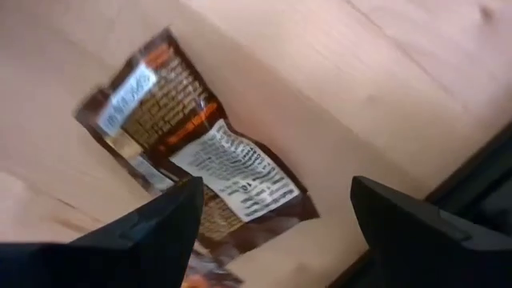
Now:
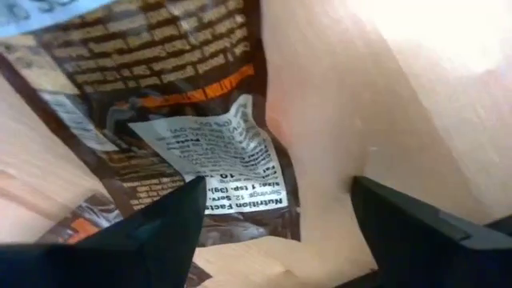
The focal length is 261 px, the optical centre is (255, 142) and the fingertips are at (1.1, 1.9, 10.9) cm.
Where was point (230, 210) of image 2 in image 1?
[263, 211]
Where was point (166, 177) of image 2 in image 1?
[211, 201]
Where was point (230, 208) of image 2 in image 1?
[262, 210]
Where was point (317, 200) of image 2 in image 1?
[318, 183]
